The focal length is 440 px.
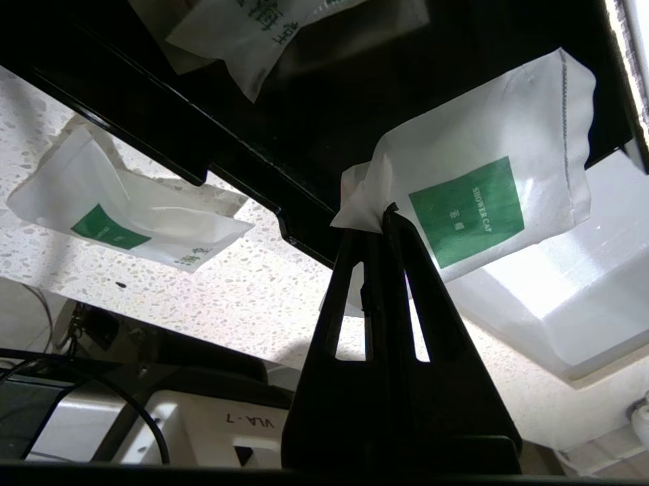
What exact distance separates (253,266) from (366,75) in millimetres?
134

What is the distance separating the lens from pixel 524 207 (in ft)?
0.45

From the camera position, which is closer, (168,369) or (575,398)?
(168,369)

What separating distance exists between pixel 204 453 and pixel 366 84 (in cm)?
34.4

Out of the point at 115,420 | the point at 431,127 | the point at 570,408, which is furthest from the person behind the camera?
the point at 570,408

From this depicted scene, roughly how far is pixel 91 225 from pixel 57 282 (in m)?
0.06

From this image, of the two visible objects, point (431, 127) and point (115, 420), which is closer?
point (431, 127)

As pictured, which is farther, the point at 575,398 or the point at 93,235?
the point at 575,398

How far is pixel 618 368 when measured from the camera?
1.811ft

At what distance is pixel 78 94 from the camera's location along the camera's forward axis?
0.490ft

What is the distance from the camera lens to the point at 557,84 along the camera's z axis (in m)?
0.12

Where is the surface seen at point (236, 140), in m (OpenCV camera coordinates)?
(-0.041, -0.049, 0.212)

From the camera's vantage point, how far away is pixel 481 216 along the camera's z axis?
140mm

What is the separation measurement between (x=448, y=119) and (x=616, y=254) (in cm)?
59.8

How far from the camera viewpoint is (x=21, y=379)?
1.160 feet

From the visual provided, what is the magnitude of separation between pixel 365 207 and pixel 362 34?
0.350ft

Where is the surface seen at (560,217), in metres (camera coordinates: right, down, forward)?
(0.077, -0.009, 0.142)

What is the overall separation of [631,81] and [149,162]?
218mm

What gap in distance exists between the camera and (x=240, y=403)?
494 mm

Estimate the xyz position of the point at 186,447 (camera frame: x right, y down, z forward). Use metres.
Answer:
(-0.124, 0.184, 0.399)

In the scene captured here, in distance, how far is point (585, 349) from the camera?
585 millimetres

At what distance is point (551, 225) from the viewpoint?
0.469 feet

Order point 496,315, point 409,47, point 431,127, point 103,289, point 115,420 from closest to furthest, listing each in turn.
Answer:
1. point 431,127
2. point 409,47
3. point 103,289
4. point 115,420
5. point 496,315
